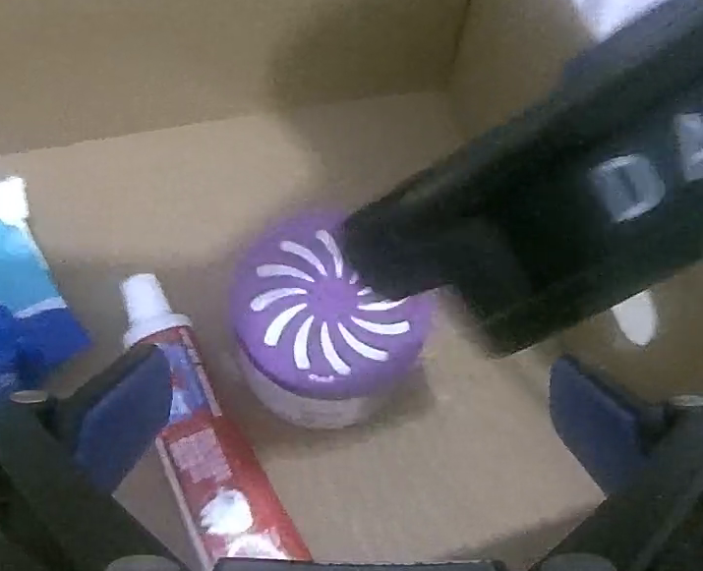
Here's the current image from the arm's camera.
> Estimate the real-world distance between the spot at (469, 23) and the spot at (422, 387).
16.9 cm
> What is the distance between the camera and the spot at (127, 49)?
29.6 cm
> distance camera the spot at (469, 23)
32.8 cm
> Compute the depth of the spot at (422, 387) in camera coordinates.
30.2 cm
